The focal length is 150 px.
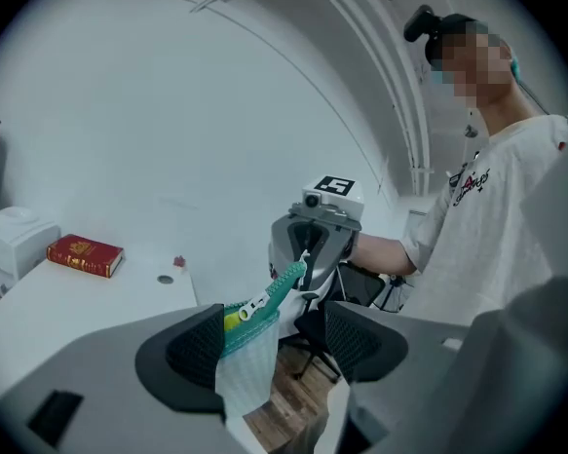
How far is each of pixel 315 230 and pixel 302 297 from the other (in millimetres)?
1265

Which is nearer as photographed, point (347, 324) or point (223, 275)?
point (347, 324)

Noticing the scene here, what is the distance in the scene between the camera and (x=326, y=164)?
107.6 centimetres

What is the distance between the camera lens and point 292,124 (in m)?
0.810

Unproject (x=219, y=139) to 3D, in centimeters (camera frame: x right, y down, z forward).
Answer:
(-29.4, -40.8, 59.4)

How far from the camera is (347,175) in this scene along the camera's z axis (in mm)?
1282

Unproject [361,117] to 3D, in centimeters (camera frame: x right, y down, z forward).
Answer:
(84.2, -117.4, 128.2)

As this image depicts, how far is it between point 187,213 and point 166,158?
0.847 ft

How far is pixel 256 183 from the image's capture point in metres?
0.765

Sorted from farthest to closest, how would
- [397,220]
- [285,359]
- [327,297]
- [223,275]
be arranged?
[397,220]
[327,297]
[285,359]
[223,275]

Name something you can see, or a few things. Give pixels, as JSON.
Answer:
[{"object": "pouch", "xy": [243, 368]}]

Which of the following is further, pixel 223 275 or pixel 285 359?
pixel 285 359

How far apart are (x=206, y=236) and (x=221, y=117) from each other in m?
0.577

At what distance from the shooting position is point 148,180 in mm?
454

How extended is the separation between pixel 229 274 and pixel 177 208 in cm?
44.8

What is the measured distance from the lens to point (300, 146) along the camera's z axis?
88.7 centimetres

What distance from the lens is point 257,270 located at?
899 millimetres

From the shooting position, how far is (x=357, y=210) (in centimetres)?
19.6
